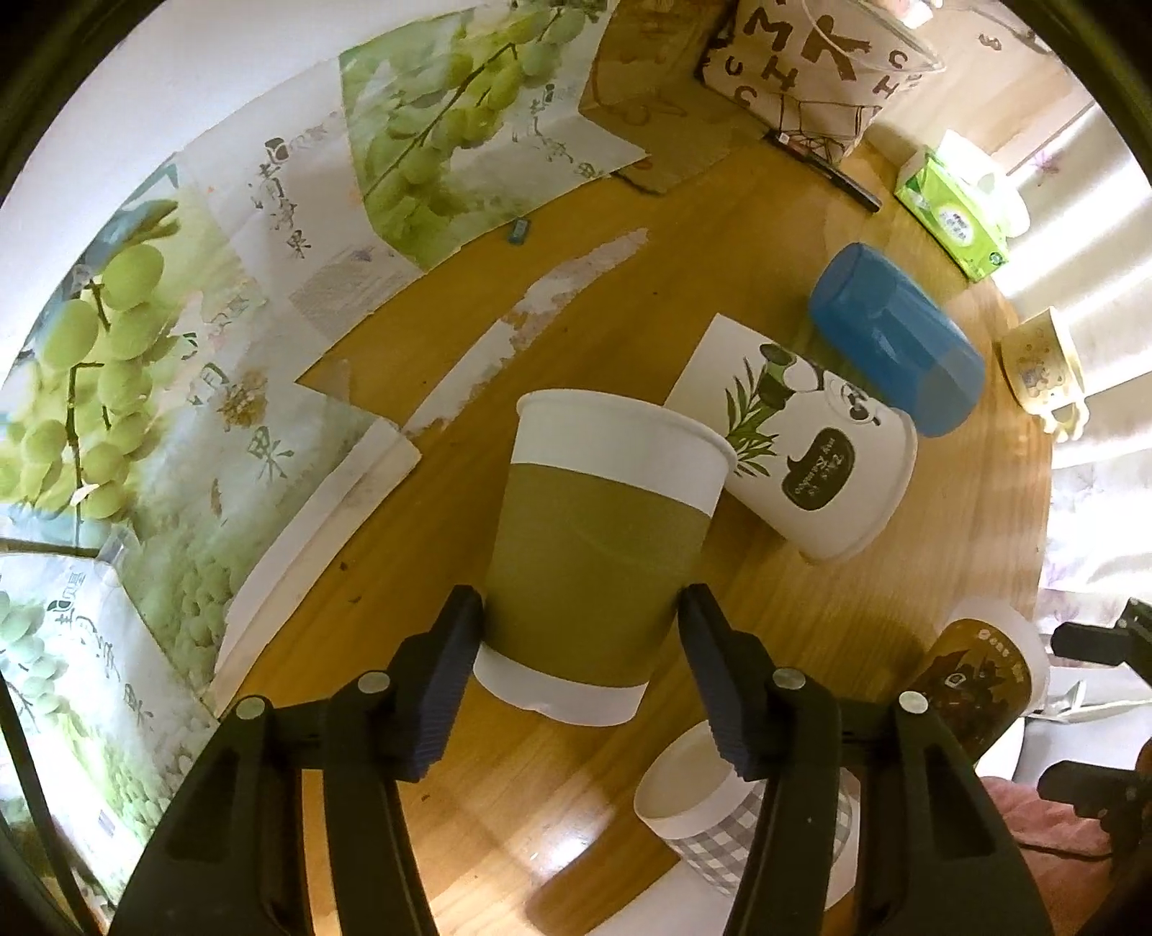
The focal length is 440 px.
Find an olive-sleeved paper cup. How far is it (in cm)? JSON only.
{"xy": [602, 548], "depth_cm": 10.1}
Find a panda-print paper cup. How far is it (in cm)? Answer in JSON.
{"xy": [807, 447], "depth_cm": 12.6}
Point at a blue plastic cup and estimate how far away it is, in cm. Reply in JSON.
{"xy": [893, 346], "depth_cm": 16.9}
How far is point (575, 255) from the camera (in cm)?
19.0
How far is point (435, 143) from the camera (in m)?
0.152
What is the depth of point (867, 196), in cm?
24.9
